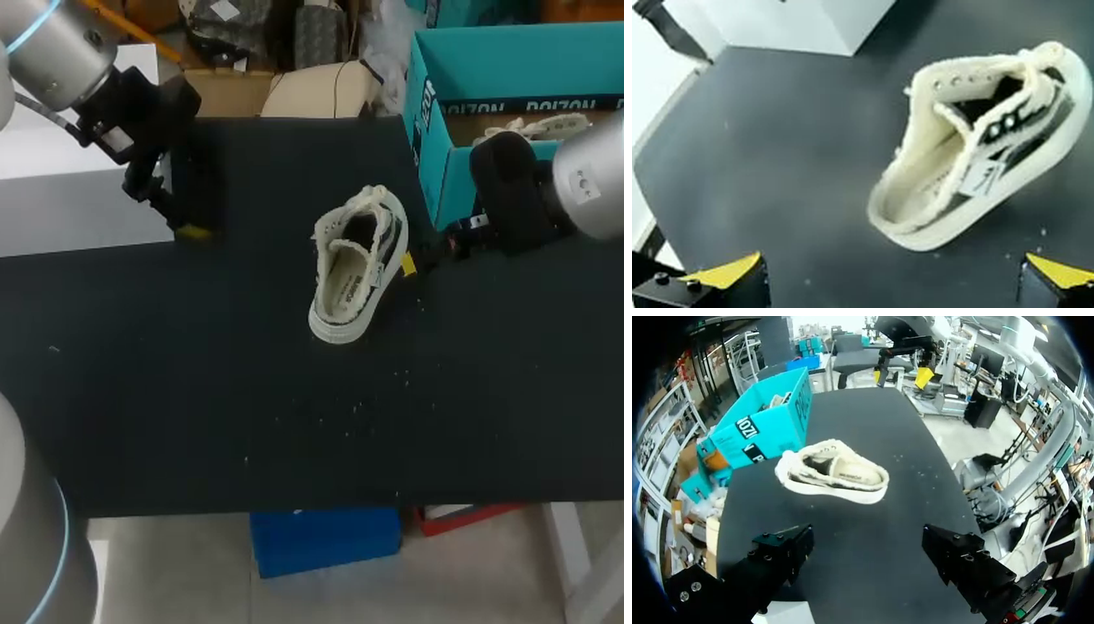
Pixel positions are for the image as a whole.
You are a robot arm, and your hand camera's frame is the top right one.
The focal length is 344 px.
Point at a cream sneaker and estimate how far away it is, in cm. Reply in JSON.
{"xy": [986, 141], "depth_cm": 25.4}
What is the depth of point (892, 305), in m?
0.285
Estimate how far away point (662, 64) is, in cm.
127.0
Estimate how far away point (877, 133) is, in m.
0.403
